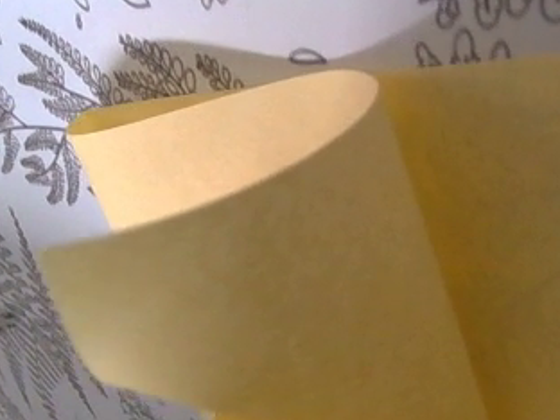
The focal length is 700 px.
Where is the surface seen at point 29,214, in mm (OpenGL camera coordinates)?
(-52, -1, -152)

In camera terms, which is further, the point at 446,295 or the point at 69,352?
the point at 69,352

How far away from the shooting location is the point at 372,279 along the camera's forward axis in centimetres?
6.1

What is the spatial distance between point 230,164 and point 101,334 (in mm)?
21

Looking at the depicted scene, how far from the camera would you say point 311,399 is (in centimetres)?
6.5

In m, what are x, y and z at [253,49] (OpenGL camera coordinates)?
(-0.003, 0.017, -0.074)

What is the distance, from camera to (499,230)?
60 millimetres

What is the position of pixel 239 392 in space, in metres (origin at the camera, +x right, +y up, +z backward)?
(-0.004, -0.016, -0.064)

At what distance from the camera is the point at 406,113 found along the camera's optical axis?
62 mm

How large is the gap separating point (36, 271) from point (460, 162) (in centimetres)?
13.0

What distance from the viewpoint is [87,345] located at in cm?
6.9

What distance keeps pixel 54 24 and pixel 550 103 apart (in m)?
0.077

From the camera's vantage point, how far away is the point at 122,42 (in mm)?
92

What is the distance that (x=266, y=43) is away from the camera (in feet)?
0.235

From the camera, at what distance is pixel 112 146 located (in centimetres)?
8.6

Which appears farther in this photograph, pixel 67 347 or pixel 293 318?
pixel 67 347

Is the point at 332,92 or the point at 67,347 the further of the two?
the point at 67,347

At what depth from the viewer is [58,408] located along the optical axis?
0.213 metres

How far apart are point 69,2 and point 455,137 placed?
0.063 m

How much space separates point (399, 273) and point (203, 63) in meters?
0.035
